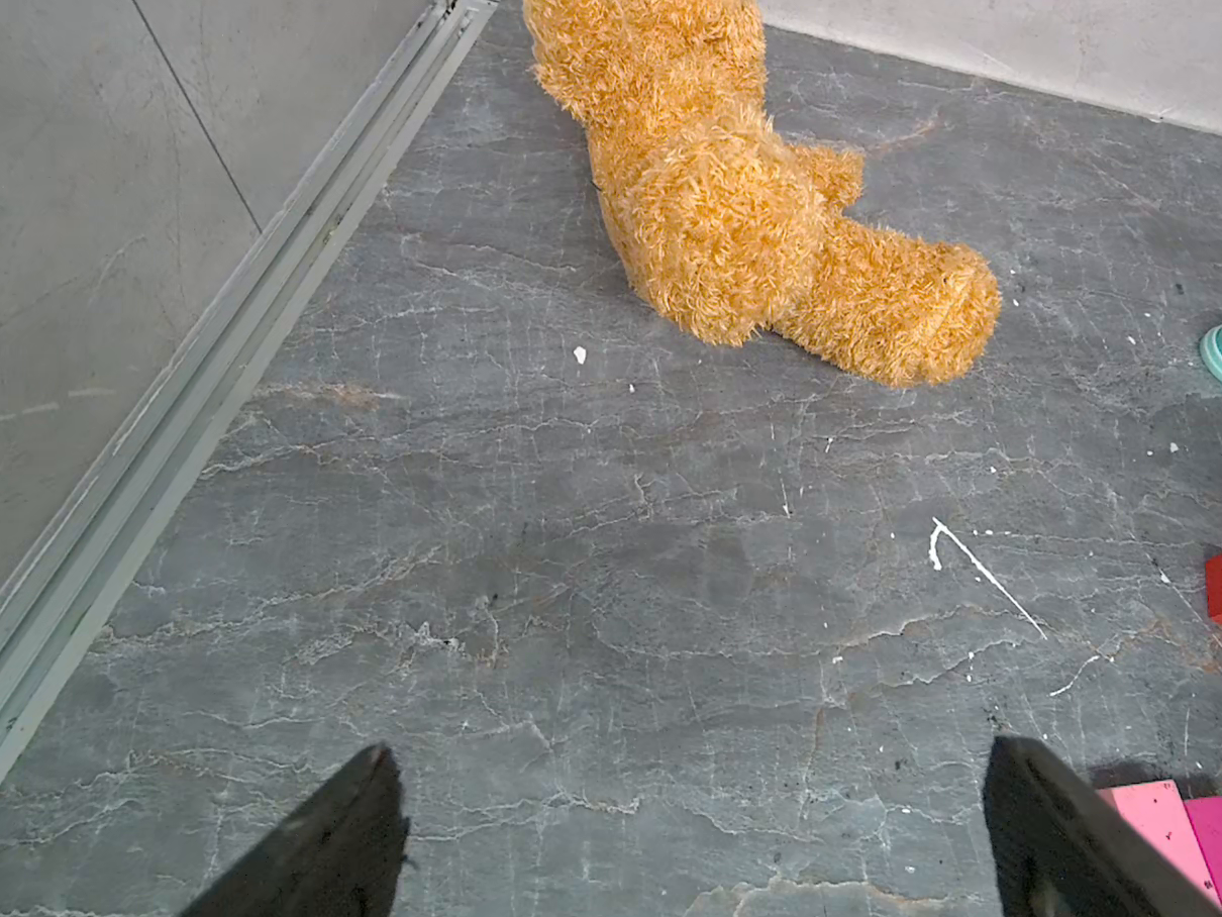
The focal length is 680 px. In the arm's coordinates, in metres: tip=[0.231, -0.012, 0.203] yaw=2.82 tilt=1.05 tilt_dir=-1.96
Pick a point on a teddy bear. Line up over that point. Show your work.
Teddy bear: at (739, 242)
Going straight down, the gripper lands at: (649, 847)
Gap right in the image ≈ 0.019 m
Gap up in the image ≈ 0.153 m
Image right, in the arm's axes = (cos(yaw), sin(yaw)) = (cos(2.82), sin(2.82)) = (-0.949, 0.316)
Image up, in the arm's axes = (-sin(yaw), cos(yaw)) = (-0.316, -0.949)
Move = gap right · image right + gap up · image up = 0.019 · (-0.949, 0.316) + 0.153 · (-0.316, -0.949) = (-0.066, -0.139) m
New position = tip + move = (0.231, -0.012) + (-0.066, -0.139) = (0.165, -0.151) m
Length of the move = √((-0.066)² + (-0.139)²) = 0.154 m
Lined up before moving (within 0.02 m)? 0.154 ≥ 0.02, so no
